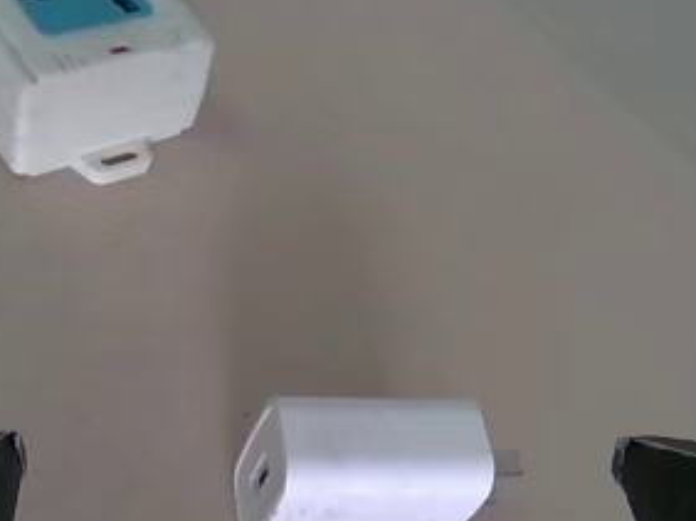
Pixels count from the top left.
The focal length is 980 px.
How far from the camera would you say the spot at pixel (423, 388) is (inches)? 10.6 inches
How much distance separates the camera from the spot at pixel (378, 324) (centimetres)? 27.8 centimetres
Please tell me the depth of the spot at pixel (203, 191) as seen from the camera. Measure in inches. 11.2 inches
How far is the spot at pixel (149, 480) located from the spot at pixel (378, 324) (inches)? 3.4 inches
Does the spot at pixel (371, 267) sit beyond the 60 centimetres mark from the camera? no
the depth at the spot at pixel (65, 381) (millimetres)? 230 millimetres
